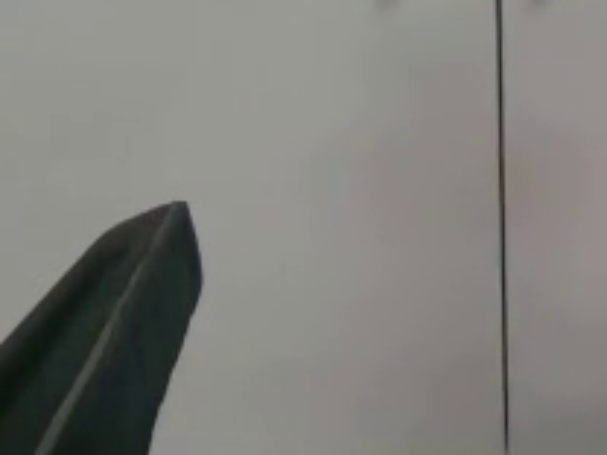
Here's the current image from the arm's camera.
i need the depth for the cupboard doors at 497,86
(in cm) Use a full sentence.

Relative to the camera, the cupboard doors at 497,86 sits at a depth of 55 cm.

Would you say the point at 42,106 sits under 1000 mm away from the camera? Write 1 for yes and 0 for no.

1

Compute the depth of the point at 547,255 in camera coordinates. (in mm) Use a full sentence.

The point at 547,255 sits 614 mm from the camera.

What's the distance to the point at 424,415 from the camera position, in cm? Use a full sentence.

Relative to the camera, the point at 424,415 sits at a depth of 73 cm.

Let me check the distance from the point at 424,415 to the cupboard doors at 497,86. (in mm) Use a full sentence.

The distance from the point at 424,415 to the cupboard doors at 497,86 is 292 mm.

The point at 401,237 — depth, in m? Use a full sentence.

The point at 401,237 is at a depth of 0.62 m.

